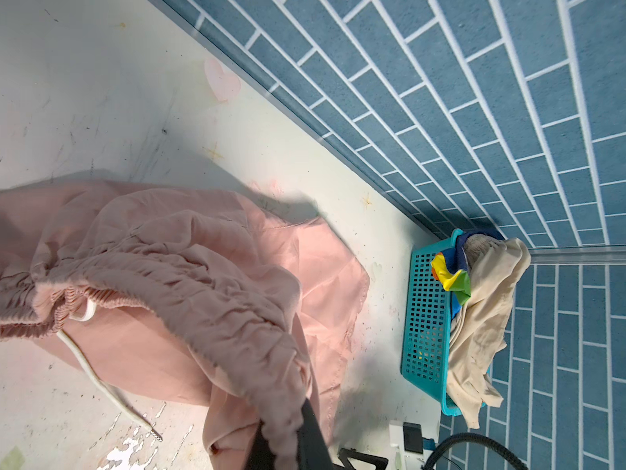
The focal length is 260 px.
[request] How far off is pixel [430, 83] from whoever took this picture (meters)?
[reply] Looks like 0.362 meters.
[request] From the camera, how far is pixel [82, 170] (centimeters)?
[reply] 24.4 centimeters or so.
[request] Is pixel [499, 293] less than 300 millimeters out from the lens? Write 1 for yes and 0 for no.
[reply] 0
